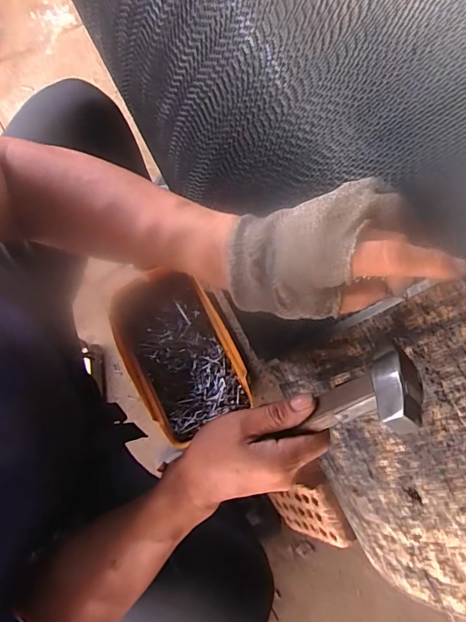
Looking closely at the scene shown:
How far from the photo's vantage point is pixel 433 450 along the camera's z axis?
362mm

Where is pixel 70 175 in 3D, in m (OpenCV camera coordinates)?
(-0.131, -0.109, 0.359)

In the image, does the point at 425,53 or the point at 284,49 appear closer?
the point at 425,53

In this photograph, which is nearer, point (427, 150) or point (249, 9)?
point (427, 150)

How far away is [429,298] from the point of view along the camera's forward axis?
33.8 cm

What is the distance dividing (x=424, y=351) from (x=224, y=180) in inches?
9.86

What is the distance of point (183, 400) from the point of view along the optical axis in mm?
556

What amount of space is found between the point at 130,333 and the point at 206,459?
0.24 meters

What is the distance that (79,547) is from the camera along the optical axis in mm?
392

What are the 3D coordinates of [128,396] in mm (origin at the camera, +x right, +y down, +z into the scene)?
(-218, 180, 918)

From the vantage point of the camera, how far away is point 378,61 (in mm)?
331

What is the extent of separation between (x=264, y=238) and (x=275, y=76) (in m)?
0.16

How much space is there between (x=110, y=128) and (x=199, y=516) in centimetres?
45.1

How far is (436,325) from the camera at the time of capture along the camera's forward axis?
1.114 ft

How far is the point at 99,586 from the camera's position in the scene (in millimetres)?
368

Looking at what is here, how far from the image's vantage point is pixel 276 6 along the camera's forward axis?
360 millimetres

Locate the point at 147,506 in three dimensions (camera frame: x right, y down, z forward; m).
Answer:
(-0.072, 0.165, 0.370)

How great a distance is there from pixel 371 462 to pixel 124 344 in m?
0.32

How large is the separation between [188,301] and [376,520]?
327 mm

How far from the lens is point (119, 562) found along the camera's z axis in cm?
37.0

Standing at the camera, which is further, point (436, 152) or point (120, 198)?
point (120, 198)
